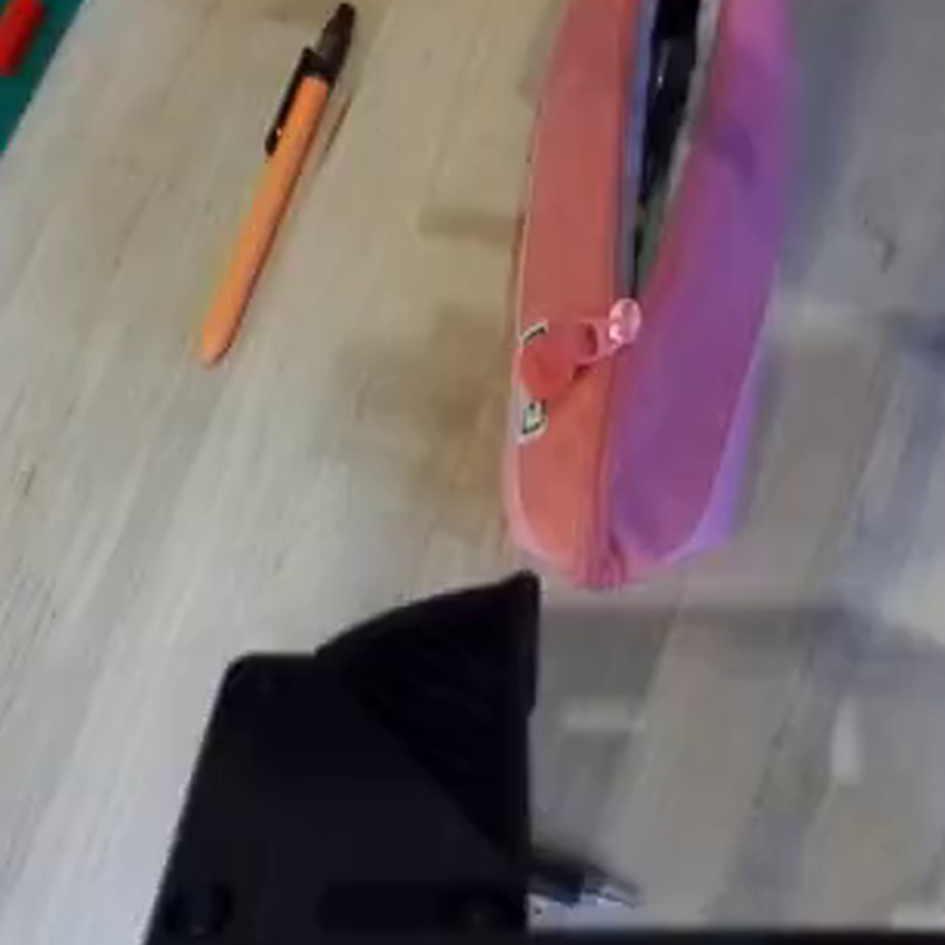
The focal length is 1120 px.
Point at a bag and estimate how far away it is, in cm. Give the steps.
Pixel: (654, 220)
Opposite edges: (522, 265), (766, 292)
Size in the image = √((766 - 522)² + (292 - 265)²) = 245 px
Actual size ≈ 7.6 cm
Distance = focal length · actual size / size in the image = 1120 · 7.6 / 245 = 34.7 cm
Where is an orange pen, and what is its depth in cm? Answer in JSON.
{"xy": [290, 133], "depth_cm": 41.8}
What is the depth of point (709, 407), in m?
0.35
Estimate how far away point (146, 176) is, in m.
0.43
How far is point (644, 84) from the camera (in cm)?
32.1
